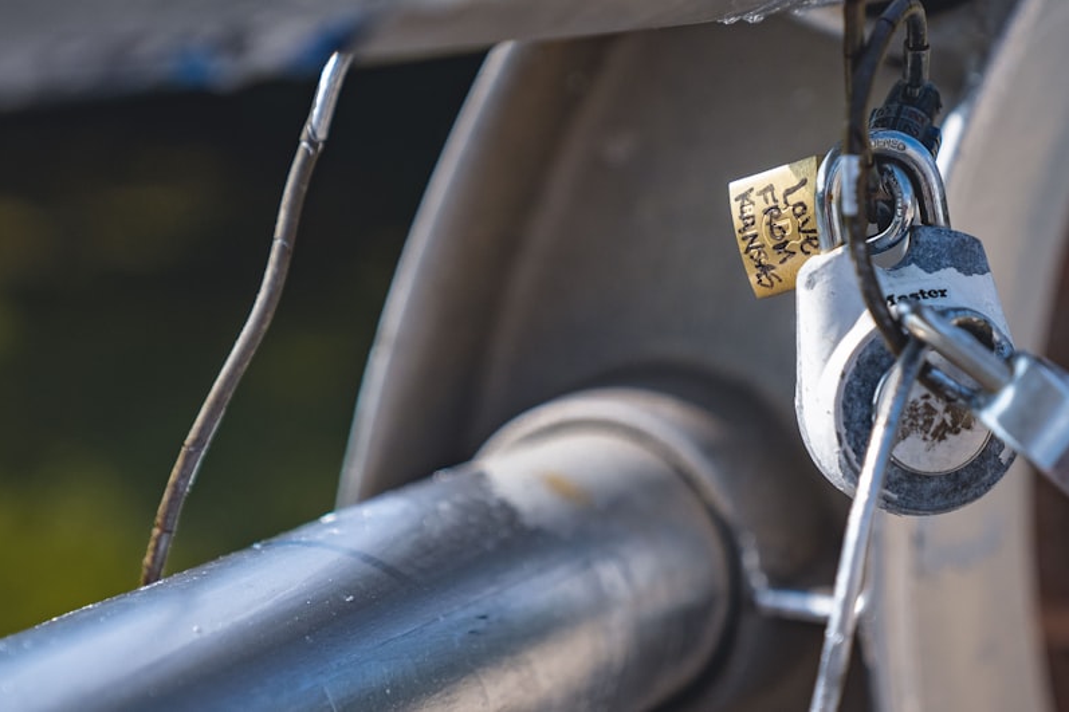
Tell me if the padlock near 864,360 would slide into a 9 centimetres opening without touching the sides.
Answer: yes
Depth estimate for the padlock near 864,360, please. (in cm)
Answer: Estimated at 43.8 centimetres.
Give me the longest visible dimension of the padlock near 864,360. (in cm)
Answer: 7.9 centimetres end to end.
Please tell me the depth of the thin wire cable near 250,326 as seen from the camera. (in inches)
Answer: The thin wire cable near 250,326 sits about 22.5 inches away.
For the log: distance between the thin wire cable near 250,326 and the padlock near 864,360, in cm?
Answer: Close to 20.2 centimetres.
